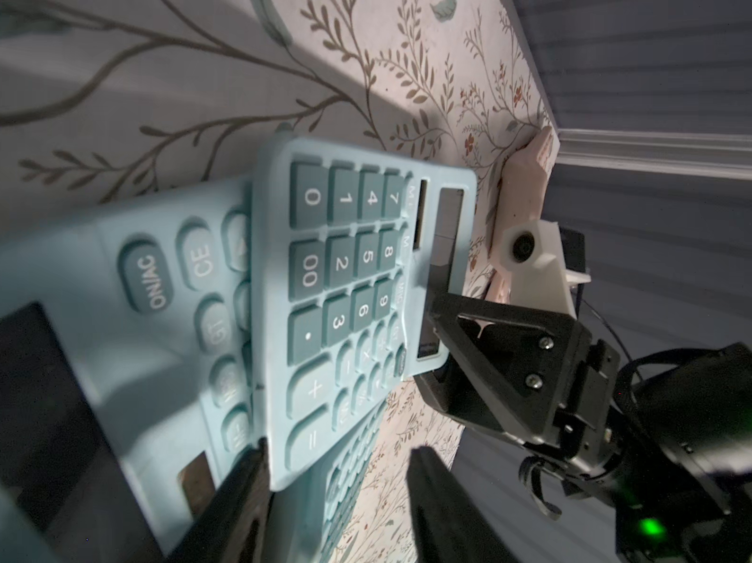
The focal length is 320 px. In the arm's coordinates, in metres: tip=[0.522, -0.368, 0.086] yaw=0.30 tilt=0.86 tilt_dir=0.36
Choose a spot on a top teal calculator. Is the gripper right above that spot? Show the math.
Top teal calculator: at (349, 293)
Spot straight below the gripper: (277, 416)
Error right in the image ≈ 0.037 m
Error up in the image ≈ 0.031 m
Image right, in the arm's axes = (cos(yaw), sin(yaw)) = (cos(0.30), sin(0.30)) = (0.955, 0.296)
Image up, in the arm's axes = (-sin(yaw), cos(yaw)) = (-0.296, 0.955)
Move = error right × image right + error up × image up = 0.037 × (0.955, 0.296) + 0.031 × (-0.296, 0.955) = (0.026, 0.041) m
New position = tip + move = (0.522, -0.368) + (0.026, 0.041) = (0.548, -0.327) m
Length of the move = √(0.026² + 0.041²) = 0.049 m
Lined up (within 0.02 m)? 0.049 ≥ 0.02, so no
